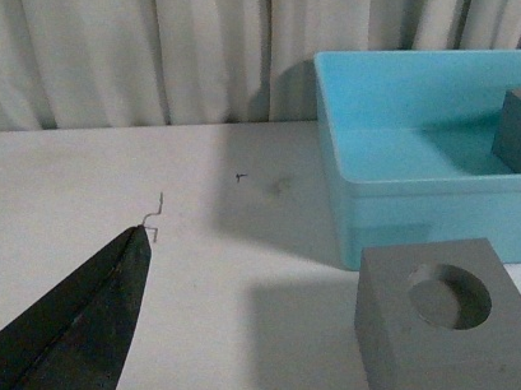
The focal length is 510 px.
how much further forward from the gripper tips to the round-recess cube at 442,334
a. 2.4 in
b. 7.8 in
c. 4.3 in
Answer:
c
